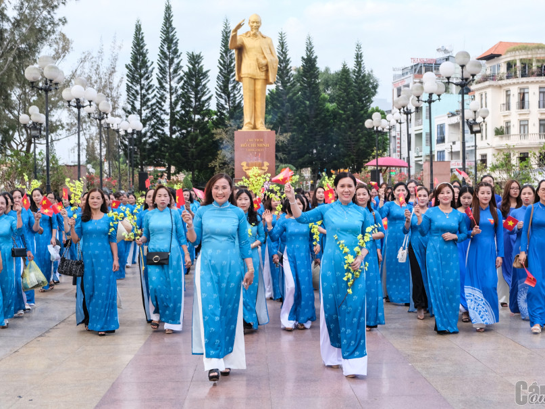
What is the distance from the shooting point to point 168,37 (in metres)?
36.7

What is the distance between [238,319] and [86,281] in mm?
2297

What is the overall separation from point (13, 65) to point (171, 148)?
32.2 feet

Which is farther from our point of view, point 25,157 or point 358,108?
point 358,108

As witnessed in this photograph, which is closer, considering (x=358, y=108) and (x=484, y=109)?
(x=484, y=109)

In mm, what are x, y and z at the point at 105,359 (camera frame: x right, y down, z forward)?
(-1430, 1325, 5382)

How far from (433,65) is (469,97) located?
795cm

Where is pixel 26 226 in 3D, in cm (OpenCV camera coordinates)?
(-323, 28, 823)

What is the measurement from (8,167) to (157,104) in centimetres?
1650

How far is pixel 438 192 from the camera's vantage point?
6386 millimetres

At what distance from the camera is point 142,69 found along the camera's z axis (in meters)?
36.5

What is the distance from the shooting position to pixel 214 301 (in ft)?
15.2

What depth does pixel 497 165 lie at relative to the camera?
20.4 metres

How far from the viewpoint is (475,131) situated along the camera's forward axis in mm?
22921

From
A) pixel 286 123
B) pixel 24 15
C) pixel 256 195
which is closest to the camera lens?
pixel 256 195

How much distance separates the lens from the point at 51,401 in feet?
13.8

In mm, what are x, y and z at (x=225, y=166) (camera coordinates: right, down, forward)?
(-2706, -2194, 36650)

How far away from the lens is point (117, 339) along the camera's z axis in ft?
20.3

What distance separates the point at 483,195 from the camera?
21.8 ft

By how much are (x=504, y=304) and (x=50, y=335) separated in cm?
545

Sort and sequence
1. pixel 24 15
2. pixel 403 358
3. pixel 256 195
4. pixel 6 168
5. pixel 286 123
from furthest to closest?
1. pixel 286 123
2. pixel 24 15
3. pixel 6 168
4. pixel 256 195
5. pixel 403 358

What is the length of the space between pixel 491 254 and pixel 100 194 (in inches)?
162

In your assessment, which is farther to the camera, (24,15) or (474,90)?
(474,90)
